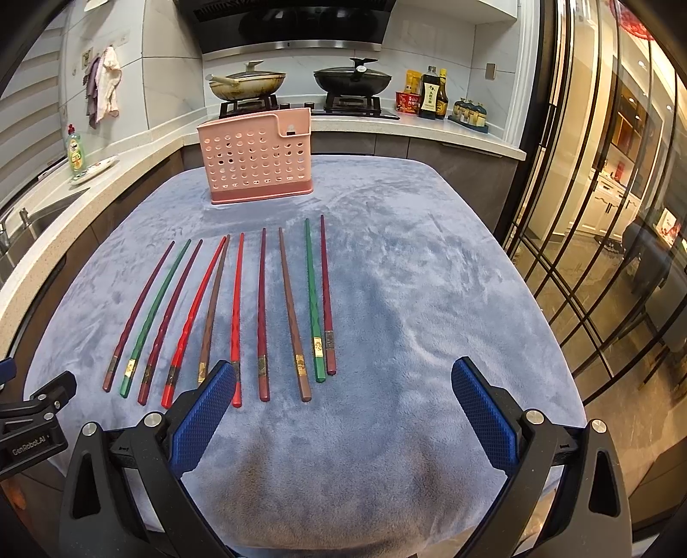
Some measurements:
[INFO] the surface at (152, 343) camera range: 8 inches
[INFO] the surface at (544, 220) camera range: 34 inches
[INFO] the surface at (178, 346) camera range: 8 inches
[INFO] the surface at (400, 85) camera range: 42 inches
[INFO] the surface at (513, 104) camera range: 30 inches
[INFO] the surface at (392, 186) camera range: 18 inches
